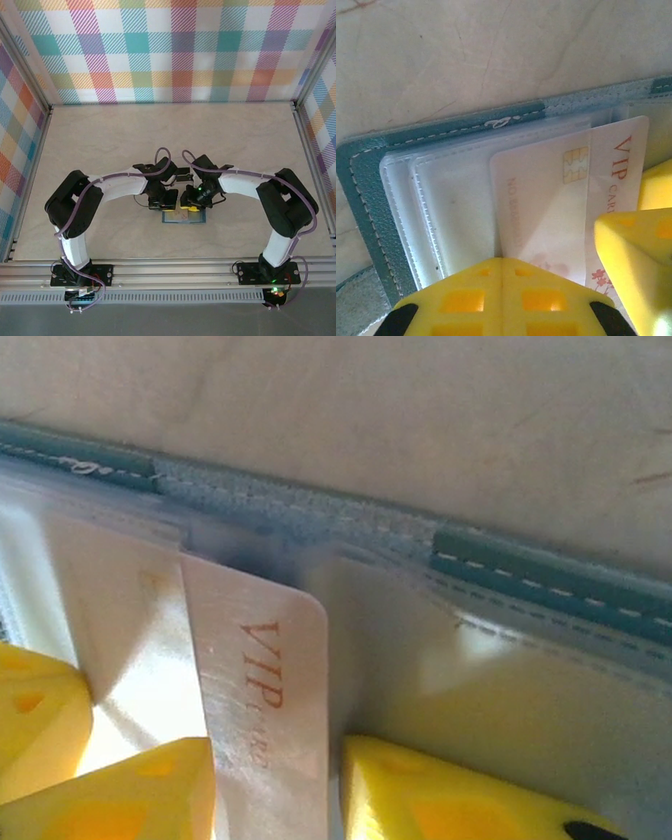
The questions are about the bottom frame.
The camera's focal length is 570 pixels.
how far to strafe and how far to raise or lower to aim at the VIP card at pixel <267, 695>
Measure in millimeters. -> 1 mm left; 15 mm up
